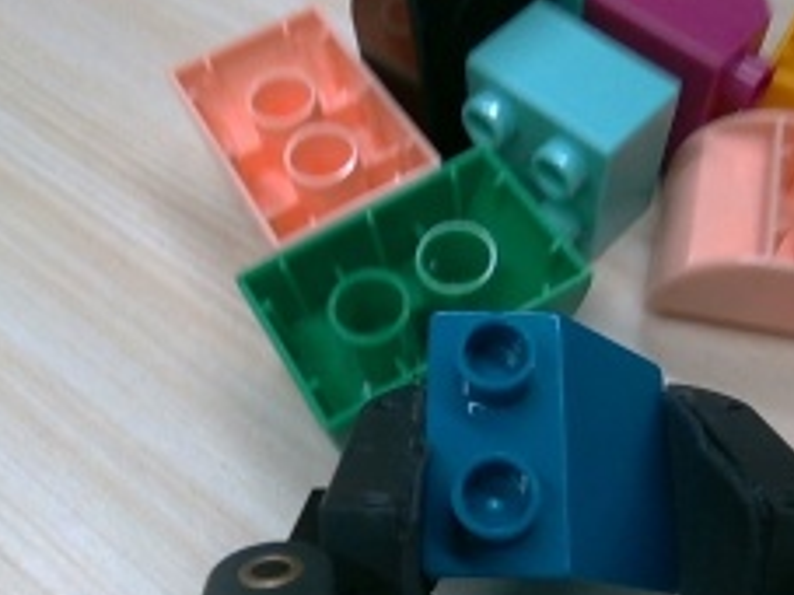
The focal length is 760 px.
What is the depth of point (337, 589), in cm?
6.6
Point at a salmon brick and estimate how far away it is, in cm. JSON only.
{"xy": [302, 124], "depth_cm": 13.7}
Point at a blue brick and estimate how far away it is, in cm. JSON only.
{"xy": [543, 456], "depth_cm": 8.2}
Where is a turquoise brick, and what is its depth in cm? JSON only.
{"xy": [571, 117], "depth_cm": 12.3}
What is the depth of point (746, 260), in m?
0.12
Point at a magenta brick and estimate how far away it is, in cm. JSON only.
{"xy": [683, 29], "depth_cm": 12.9}
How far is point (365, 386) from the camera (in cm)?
11.6
